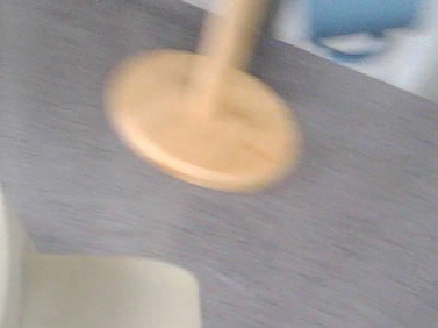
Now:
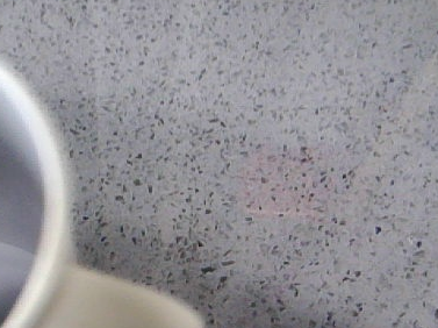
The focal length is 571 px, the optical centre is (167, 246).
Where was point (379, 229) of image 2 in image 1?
hidden
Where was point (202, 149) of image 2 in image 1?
out of view
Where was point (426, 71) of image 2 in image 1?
[122, 203]
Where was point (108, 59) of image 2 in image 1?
out of view
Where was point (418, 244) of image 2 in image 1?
hidden
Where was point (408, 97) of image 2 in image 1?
[106, 219]
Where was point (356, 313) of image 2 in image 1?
out of view
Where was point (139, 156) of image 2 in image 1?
out of view
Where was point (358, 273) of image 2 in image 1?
out of view
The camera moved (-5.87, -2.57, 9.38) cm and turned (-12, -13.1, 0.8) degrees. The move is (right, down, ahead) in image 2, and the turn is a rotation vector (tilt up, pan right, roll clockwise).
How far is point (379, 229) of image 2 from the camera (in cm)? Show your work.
Same point in image 1: hidden, so can't triangulate
Estimated depth ≈ 21.0 cm
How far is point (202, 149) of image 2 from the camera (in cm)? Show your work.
Same point in image 1: out of view, so can't triangulate
Estimated depth ≈ 22.1 cm
